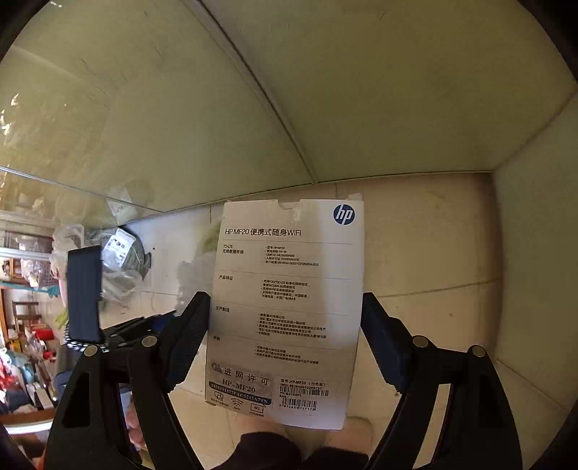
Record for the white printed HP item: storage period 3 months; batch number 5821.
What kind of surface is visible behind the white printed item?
A beige tiled surface is visible behind it.
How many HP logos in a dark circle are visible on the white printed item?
There is one HP logo in a dark circle.
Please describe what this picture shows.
Two black gripper fingers are positioned around a white item printed with Chinese text and an HP logo, with beige tiles and large greenish-grey panels behind it and assorted clutter at the left edge.
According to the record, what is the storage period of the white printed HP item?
3 months
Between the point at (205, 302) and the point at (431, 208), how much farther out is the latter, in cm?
17.1cm
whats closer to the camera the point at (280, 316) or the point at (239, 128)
The point at (280, 316)
